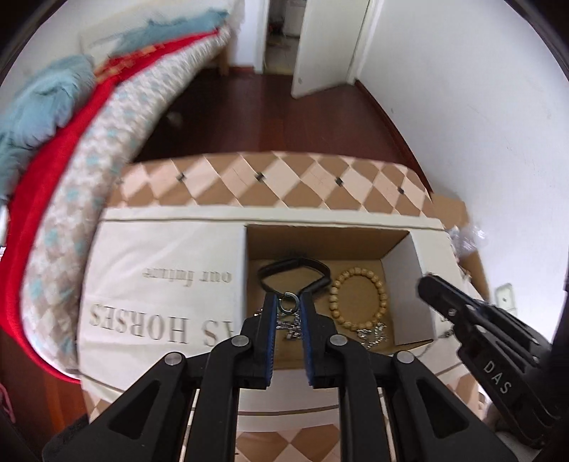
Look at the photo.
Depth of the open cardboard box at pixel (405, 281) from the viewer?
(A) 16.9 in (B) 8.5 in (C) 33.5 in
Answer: (B)
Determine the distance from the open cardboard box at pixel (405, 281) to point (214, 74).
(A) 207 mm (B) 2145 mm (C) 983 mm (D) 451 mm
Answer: (B)
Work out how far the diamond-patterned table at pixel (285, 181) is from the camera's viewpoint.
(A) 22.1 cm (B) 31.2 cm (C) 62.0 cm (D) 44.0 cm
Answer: (B)
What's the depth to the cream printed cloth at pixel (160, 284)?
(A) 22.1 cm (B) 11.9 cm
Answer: (A)
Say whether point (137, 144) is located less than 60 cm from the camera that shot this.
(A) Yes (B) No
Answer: (A)
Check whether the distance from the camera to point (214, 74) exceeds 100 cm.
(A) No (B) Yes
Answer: (B)
